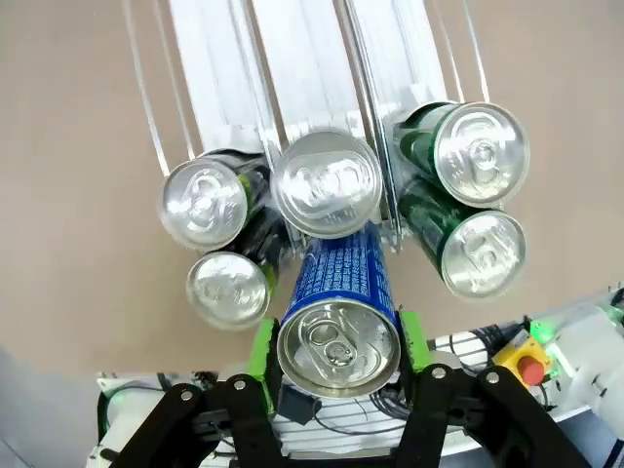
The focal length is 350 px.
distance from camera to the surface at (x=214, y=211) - 0.187 meters
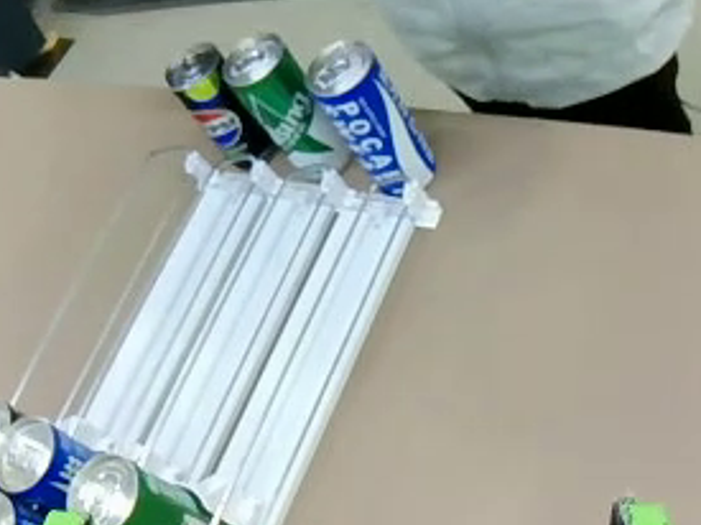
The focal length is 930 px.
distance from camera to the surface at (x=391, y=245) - 0.743 meters
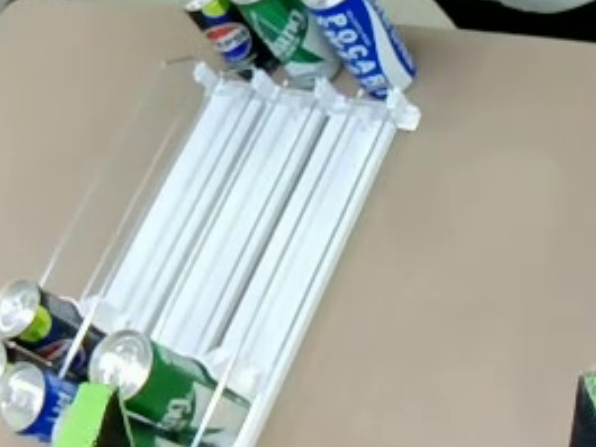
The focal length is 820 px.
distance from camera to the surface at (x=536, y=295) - 0.593 meters
